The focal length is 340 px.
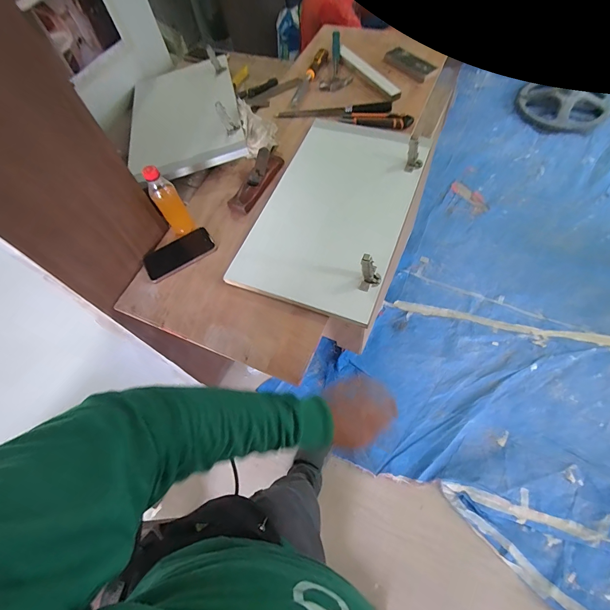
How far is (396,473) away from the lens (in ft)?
3.918

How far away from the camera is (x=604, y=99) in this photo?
195.4 cm

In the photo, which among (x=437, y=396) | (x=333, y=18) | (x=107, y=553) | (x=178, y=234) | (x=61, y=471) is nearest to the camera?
(x=107, y=553)

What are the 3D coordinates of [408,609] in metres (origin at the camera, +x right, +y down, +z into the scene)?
(0.323, 0.946, 1.051)

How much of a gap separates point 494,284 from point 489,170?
2.462ft

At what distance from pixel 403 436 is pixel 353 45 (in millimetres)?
1356

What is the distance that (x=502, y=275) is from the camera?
1.523 meters

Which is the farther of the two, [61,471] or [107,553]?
[61,471]

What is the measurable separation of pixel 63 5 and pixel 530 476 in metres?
1.959

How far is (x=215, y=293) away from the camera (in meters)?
0.754

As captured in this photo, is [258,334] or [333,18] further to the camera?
[333,18]

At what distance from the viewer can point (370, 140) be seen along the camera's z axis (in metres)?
0.838

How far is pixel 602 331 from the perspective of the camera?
4.485 ft

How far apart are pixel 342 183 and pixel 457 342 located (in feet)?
2.967

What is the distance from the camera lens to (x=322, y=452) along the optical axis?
1.216m

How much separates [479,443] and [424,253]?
0.848 m

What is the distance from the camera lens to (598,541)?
41.48 inches

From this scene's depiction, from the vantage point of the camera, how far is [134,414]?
0.938 feet

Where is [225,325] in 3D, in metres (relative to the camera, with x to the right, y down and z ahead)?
(-0.170, 0.043, 0.728)

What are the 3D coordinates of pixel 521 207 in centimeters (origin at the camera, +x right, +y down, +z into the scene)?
(108.5, -49.1, 170.0)

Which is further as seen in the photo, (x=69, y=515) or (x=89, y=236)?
(x=89, y=236)

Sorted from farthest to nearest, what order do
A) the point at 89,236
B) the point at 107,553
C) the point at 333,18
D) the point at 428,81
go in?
1. the point at 333,18
2. the point at 428,81
3. the point at 89,236
4. the point at 107,553

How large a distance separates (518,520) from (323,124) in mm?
1359
